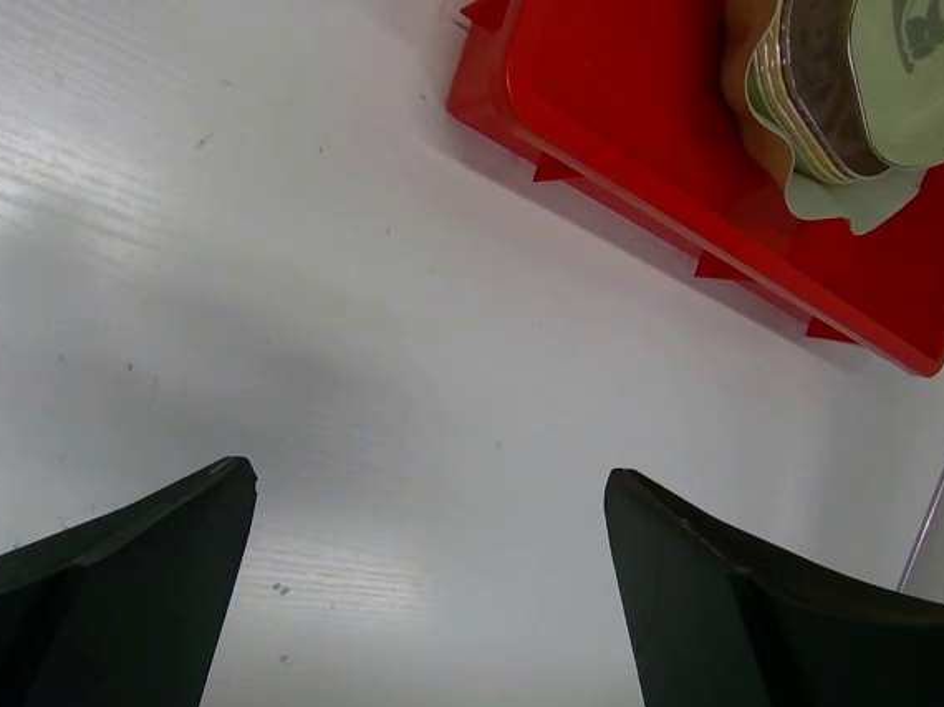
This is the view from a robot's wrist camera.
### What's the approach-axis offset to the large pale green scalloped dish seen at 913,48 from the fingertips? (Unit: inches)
11.9 inches

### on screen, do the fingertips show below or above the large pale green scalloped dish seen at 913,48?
below

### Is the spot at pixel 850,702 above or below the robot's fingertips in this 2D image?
below

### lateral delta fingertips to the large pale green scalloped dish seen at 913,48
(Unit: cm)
right 26.1 centimeters

